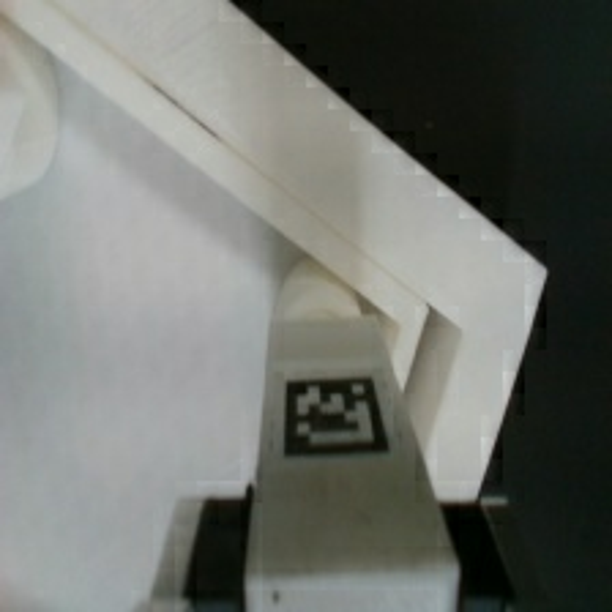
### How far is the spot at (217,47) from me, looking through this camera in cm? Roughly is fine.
12 centimeters

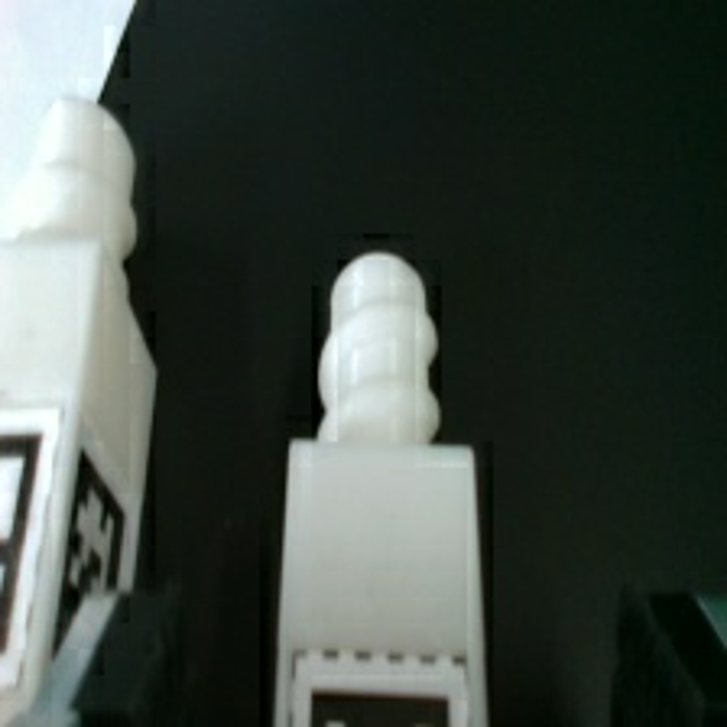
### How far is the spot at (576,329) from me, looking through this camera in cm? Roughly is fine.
13 centimeters

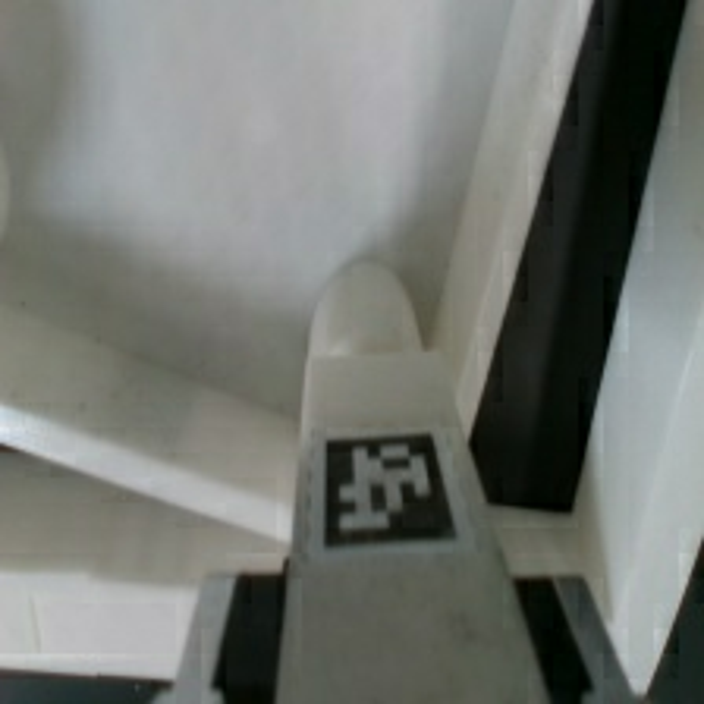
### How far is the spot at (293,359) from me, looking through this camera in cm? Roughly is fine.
15 centimeters

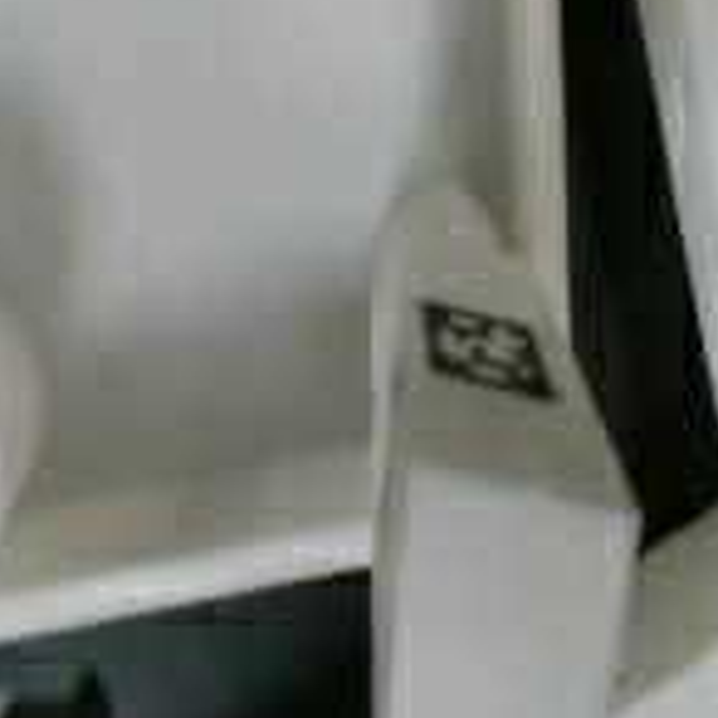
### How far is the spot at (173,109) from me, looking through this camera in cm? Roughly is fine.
18 centimeters

